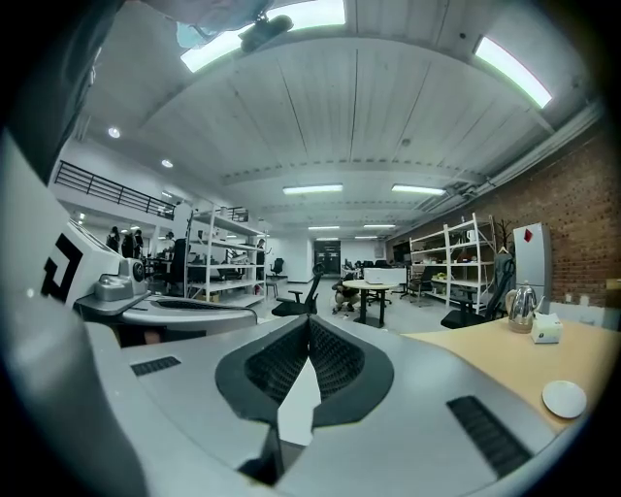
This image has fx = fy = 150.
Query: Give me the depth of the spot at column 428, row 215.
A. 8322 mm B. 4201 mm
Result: B
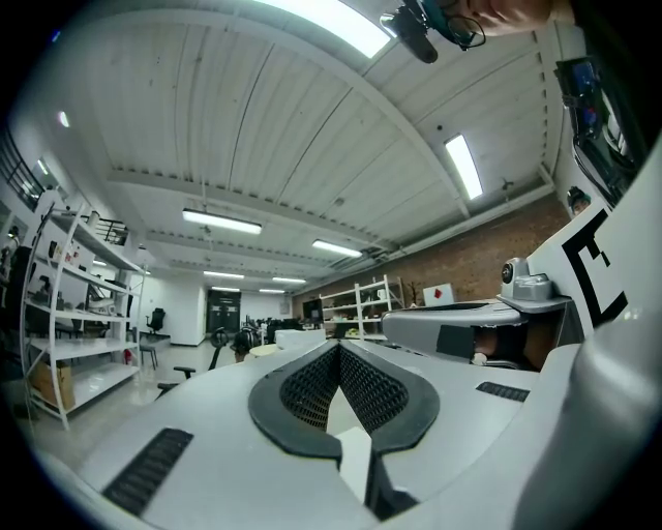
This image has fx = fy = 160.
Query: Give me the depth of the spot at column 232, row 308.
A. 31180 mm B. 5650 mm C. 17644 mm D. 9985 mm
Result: B
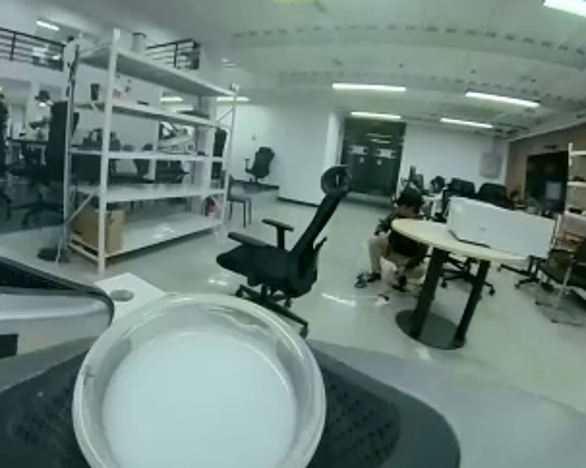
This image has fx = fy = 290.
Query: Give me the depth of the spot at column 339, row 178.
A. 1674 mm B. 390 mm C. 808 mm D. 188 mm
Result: A
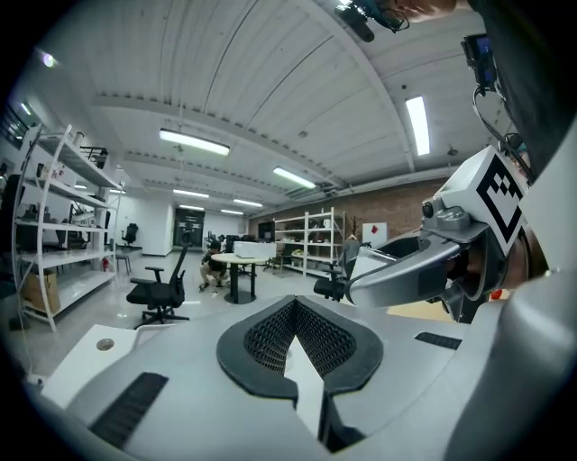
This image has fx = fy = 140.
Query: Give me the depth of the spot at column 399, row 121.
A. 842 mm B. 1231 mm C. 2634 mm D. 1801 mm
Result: B
